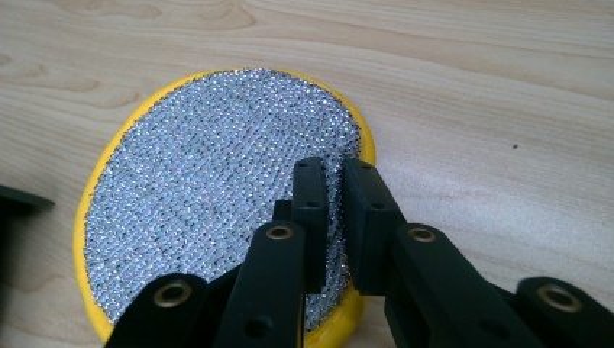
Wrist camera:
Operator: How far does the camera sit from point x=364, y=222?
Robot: approx. 7.4 cm
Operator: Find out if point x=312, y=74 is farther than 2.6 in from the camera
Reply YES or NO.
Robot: YES
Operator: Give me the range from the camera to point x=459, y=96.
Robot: approx. 13.6 cm
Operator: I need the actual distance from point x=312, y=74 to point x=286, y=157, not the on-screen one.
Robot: approx. 6.2 cm
